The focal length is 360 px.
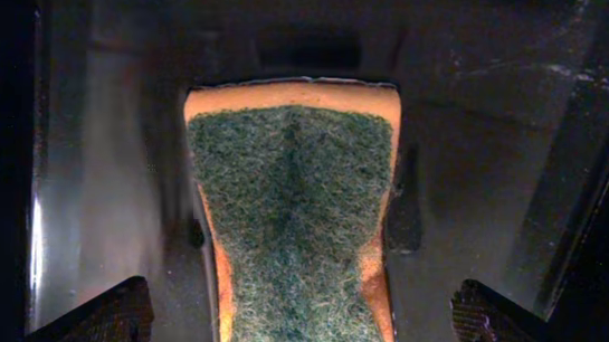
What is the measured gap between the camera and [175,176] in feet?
0.37

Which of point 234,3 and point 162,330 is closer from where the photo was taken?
point 234,3

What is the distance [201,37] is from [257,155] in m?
0.04

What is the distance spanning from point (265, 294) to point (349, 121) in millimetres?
48

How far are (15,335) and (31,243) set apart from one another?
0.108ft

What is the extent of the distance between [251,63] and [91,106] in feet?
0.16

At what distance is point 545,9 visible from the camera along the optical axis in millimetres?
99

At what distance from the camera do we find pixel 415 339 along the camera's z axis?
0.419 ft

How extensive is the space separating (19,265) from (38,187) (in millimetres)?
27

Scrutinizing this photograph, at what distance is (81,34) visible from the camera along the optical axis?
0.332 ft

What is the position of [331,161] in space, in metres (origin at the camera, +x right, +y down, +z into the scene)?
(0.006, -0.002, 0.084)

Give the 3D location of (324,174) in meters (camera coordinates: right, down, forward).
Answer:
(0.005, 0.001, 0.085)

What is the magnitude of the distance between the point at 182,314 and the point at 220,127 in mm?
78

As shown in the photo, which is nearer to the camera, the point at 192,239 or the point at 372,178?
the point at 372,178

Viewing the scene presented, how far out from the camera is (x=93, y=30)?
10.1cm

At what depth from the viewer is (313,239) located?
3.53 inches

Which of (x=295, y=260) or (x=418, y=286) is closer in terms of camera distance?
(x=295, y=260)

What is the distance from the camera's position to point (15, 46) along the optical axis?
0.320 ft

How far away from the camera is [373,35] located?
10.1 cm

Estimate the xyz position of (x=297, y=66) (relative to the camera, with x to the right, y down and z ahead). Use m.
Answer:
(-0.002, -0.030, 0.103)

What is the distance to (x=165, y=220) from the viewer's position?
4.58 inches
